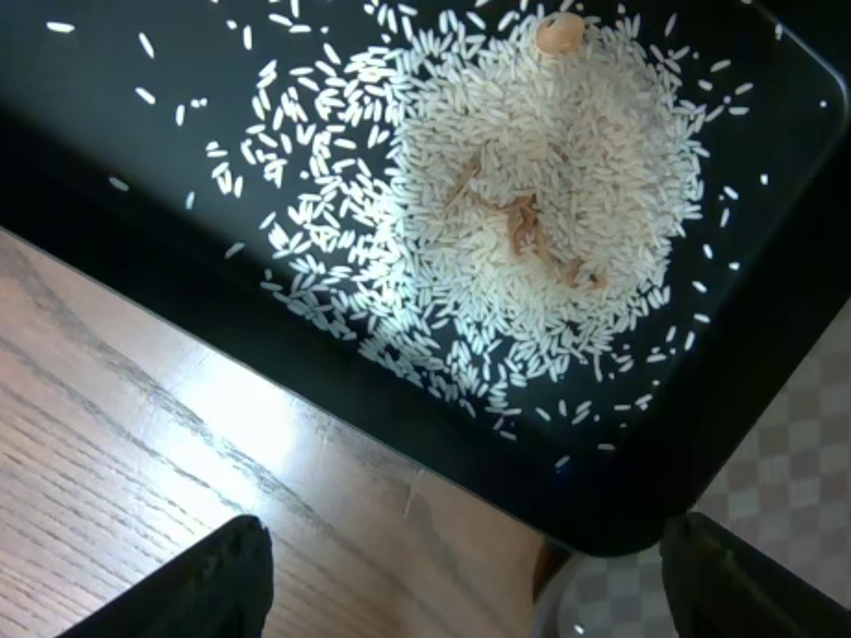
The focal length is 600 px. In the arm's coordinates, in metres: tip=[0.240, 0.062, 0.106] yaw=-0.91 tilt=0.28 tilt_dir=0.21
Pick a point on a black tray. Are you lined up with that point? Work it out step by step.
Black tray: at (12, 148)
Going straight down, the gripper lands at: (420, 363)
Error right in the picture ≈ -0.122 m
Error up in the picture ≈ 0.070 m
Picture right, in the arm's axes = (cos(yaw), sin(yaw)) = (cos(-0.91), sin(-0.91)) = (0.614, -0.790)
Picture up, in the arm's axes = (-sin(yaw), cos(yaw)) = (0.790, 0.614)
Move = error right × picture right + error up × picture up = -0.122 × (0.614, -0.790) + 0.070 × (0.790, 0.614) = (-0.020, 0.139) m
New position = tip + move = (0.240, 0.062) + (-0.020, 0.139) = (0.220, 0.201) m
Distance to move = √((-0.020)² + 0.139²) = 0.140 m
Lined up (within 0.02 m)? 0.140 ≥ 0.02, so no
